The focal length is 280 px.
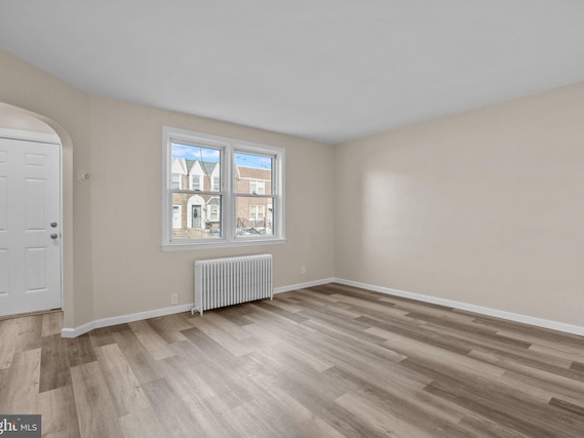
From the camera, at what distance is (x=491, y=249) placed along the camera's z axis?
353cm

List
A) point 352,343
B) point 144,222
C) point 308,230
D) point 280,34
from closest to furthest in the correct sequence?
point 280,34, point 352,343, point 144,222, point 308,230

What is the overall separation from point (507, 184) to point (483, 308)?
1.59 metres

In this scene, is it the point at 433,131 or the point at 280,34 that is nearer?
the point at 280,34

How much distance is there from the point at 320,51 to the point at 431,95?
1.61 meters

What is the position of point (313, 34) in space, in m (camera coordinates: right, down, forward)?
(0.17, -1.41, 2.16)

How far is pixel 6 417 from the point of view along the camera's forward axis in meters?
1.81

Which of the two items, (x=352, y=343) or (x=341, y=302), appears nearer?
(x=352, y=343)

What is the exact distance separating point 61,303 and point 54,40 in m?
3.28

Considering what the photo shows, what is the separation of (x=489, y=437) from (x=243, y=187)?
3.92 meters

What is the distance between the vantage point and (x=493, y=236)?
3505 millimetres

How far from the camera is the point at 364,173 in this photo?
502 cm

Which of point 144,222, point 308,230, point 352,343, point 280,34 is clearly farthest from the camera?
point 308,230

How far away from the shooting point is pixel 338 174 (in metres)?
5.50

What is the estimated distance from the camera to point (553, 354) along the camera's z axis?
252 centimetres

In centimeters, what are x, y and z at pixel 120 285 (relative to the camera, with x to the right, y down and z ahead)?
(-201, 79, 340)

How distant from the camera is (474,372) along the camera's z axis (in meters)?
2.27

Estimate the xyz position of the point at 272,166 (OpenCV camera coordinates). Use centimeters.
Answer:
(-33, -90, 490)

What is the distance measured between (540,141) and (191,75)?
384cm

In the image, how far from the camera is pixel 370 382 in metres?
2.16

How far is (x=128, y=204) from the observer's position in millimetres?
3473

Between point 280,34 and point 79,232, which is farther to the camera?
point 79,232

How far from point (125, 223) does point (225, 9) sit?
8.55 ft
